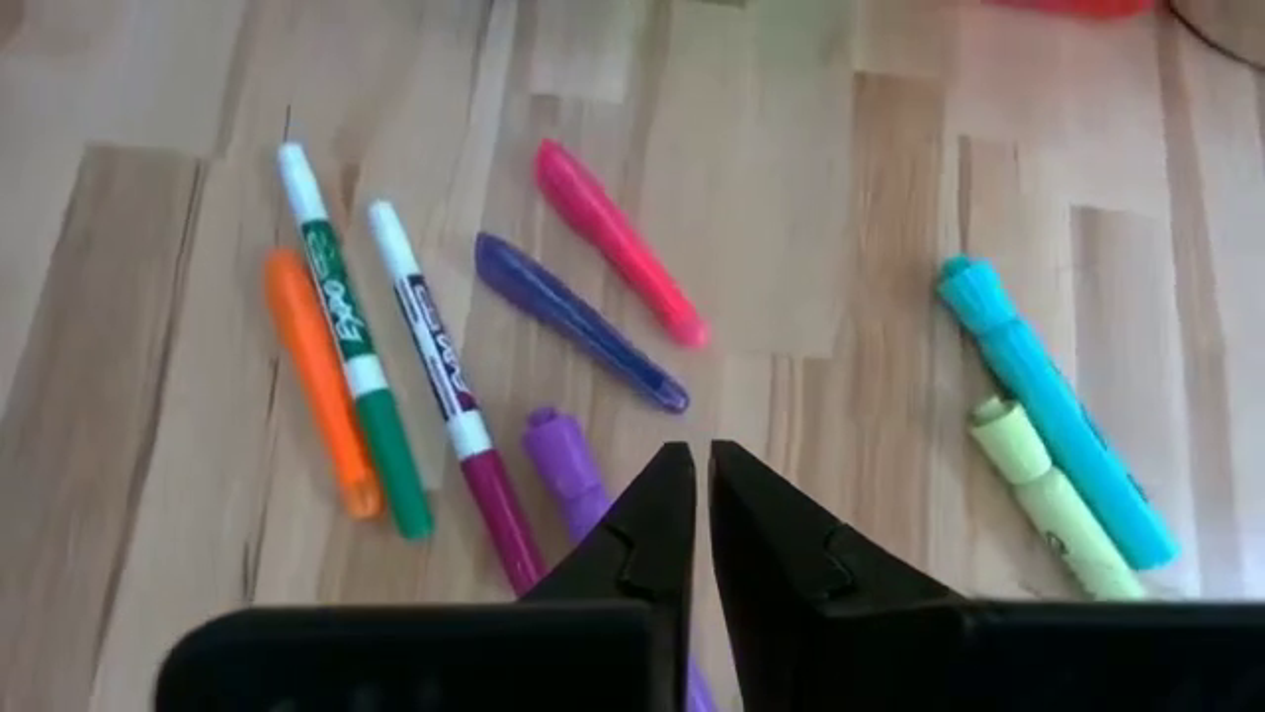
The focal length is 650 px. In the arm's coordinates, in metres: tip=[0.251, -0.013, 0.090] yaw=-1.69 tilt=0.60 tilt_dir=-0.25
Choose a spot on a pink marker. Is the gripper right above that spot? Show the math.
Pink marker: at (617, 240)
Going straight down, the gripper lands at: (646, 490)
Error right in the image ≈ -0.011 m
Error up in the image ≈ 0.081 m
Image right, in the arm's axes = (cos(yaw), sin(yaw)) = (cos(-1.69), sin(-1.69)) = (-0.119, -0.993)
Image up, in the arm's axes = (-sin(yaw), cos(yaw)) = (0.993, -0.119)
Move = error right × image right + error up × image up = -0.011 × (-0.119, -0.993) + 0.081 × (0.993, -0.119) = (0.082, 0.001) m
New position = tip + move = (0.251, -0.013) + (0.082, 0.001) = (0.333, -0.012) m
Distance to move = √(0.082² + 0.001²) = 0.082 m
Lined up (within 0.02 m)? 0.082 ≥ 0.02, so no
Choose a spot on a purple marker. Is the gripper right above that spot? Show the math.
Purple marker: at (570, 469)
Going straight down, the gripper lands at: (646, 490)
Error right in the image ≈ -0.025 m
Error up in the image ≈ 0.006 m
Image right, in the arm's axes = (cos(yaw), sin(yaw)) = (cos(-1.69), sin(-1.69)) = (-0.119, -0.993)
Image up, in the arm's axes = (-sin(yaw), cos(yaw)) = (0.993, -0.119)
Move = error right × image right + error up × image up = -0.025 × (-0.119, -0.993) + 0.006 × (0.993, -0.119) = (0.009, 0.024) m
New position = tip + move = (0.251, -0.013) + (0.009, 0.024) = (0.260, 0.011) m
Distance to move = √(0.009² + 0.024²) = 0.026 m
Lined up (within 0.02 m)? 0.026 ≥ 0.02, so no
